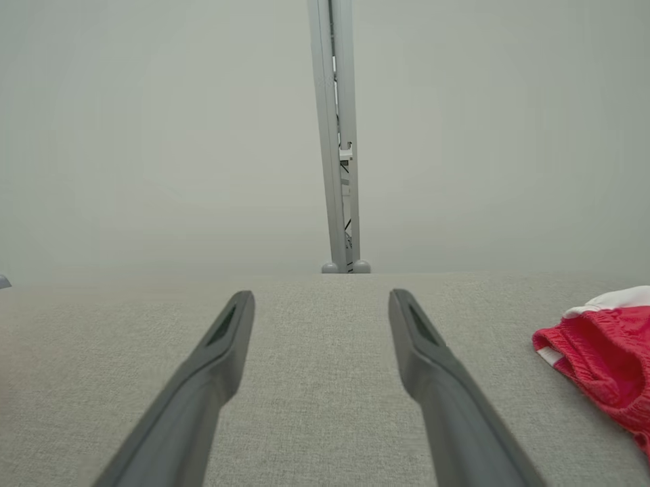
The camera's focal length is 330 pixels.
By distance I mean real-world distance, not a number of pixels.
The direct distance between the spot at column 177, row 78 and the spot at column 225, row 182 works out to 8.3 in.
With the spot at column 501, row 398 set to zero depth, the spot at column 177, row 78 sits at 15.7 in.
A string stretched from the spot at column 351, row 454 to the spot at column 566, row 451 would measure 5.6 in.
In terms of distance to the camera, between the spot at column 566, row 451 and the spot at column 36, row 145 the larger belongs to the spot at column 36, row 145.
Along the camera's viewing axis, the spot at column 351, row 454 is 8.5 in out.
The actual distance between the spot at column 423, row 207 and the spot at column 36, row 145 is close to 33.9 in.
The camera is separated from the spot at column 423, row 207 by 27.7 in.
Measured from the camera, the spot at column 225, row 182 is 28.5 in away.
